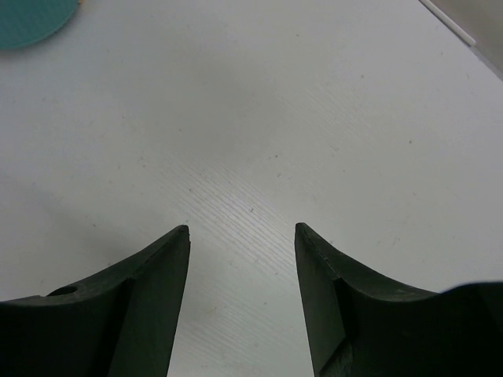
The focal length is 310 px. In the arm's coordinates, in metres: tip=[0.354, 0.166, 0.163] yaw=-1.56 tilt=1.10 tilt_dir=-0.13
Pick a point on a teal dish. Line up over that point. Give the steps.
Teal dish: at (28, 21)
Where the gripper would land: (207, 242)
Error right in the image ≈ -0.149 m
Error up in the image ≈ 0.172 m
Image right, in the arm's axes = (cos(yaw), sin(yaw)) = (cos(-1.56), sin(-1.56)) = (0.011, -1.000)
Image up, in the arm's axes = (-sin(yaw), cos(yaw)) = (1.000, 0.011)
Move = error right * image right + error up * image up = -0.149 * (0.011, -1.000) + 0.172 * (1.000, 0.011) = (0.170, 0.151) m
Target = tip + move = (0.354, 0.166) + (0.170, 0.151) = (0.524, 0.317) m
Distance to move = sqrt(0.170^2 + 0.151^2) = 0.227 m
Lined up before moving (within 0.02 m)? 0.227 >= 0.02, so no
